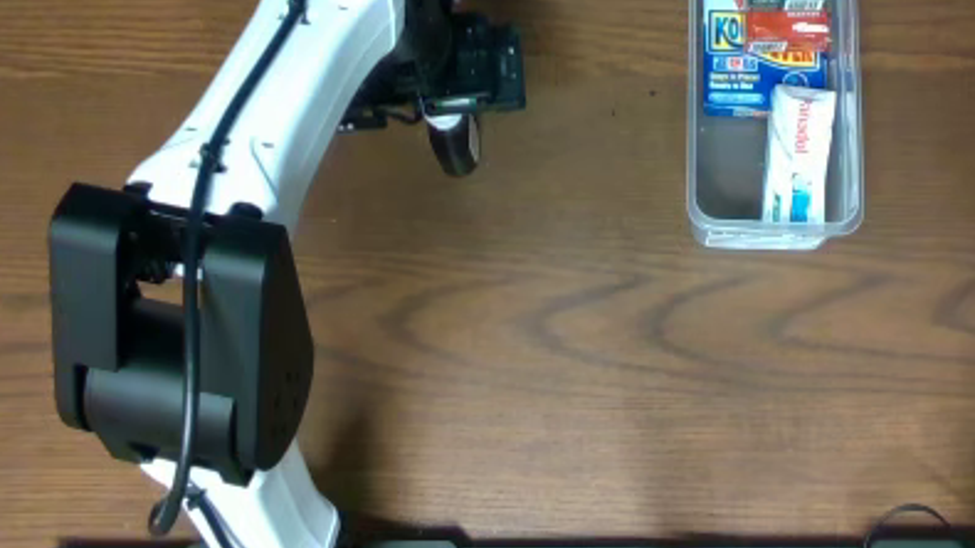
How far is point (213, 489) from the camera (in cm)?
53.7
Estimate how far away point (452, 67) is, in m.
0.760
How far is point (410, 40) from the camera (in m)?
0.686
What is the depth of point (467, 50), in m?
0.771
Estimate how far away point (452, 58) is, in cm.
75.4
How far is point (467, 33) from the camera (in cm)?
77.5
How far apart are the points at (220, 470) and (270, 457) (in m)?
0.022
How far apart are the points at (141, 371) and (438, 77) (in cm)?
31.6
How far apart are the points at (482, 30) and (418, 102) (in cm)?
6.7
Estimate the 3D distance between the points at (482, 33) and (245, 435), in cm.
36.7
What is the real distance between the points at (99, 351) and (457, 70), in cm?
34.5
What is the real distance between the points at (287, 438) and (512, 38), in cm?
36.2
